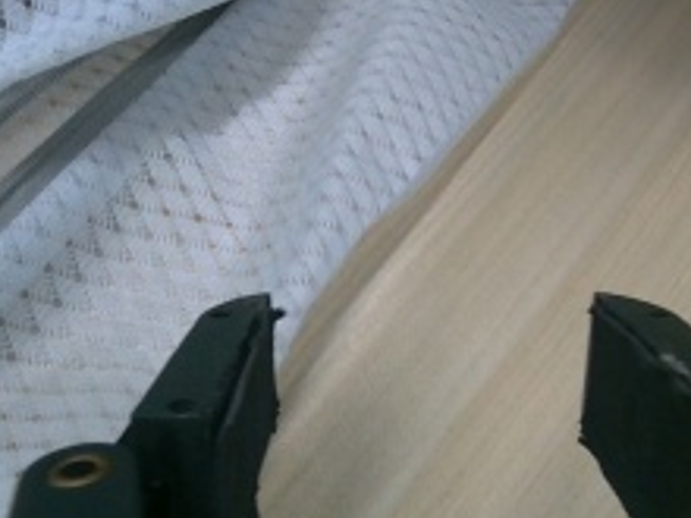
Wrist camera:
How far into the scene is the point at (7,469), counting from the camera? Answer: Approximately 5.0 in.
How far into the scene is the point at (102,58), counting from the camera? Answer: Approximately 6.7 in.
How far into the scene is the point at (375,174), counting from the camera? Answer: Approximately 6.6 in.
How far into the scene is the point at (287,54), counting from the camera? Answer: Approximately 7.2 in.
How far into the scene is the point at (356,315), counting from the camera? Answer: Approximately 6.0 in.
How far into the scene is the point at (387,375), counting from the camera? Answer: Approximately 5.8 in.
